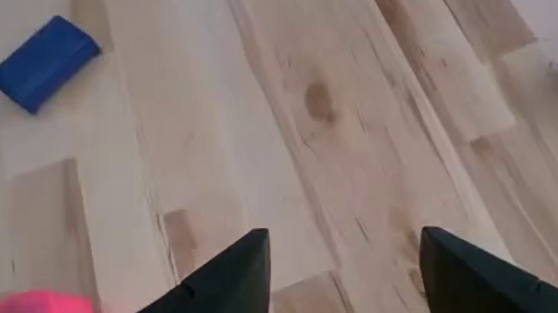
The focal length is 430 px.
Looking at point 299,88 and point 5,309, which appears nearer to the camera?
point 5,309

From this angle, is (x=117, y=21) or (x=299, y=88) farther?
(x=117, y=21)

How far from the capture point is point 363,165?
0.26m

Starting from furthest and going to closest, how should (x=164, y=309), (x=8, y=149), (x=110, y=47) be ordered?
(x=110, y=47) → (x=8, y=149) → (x=164, y=309)

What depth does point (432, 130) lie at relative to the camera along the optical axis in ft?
0.85

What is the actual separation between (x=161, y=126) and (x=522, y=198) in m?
0.22

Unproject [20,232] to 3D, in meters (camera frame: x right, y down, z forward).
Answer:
(-0.151, 0.045, 0.262)

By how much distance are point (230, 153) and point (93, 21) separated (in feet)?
0.49

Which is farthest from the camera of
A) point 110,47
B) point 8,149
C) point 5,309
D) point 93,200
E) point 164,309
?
point 110,47

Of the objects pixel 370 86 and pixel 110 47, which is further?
pixel 110 47

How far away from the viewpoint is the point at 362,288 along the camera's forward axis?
0.23 metres

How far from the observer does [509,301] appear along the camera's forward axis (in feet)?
0.21

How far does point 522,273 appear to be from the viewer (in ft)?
0.24

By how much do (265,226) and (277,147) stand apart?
4.9cm

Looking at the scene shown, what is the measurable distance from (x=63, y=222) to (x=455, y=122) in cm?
24.4

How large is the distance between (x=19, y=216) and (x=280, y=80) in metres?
0.18

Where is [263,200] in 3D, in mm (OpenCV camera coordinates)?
(-8, 26, 253)

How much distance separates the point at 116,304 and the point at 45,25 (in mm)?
191

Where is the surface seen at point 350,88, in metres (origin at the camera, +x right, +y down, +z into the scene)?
(0.047, -0.044, 0.277)

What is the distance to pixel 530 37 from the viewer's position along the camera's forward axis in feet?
0.91

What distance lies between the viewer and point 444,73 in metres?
0.27

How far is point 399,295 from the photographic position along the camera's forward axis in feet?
0.74

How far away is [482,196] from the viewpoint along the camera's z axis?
24.0 cm
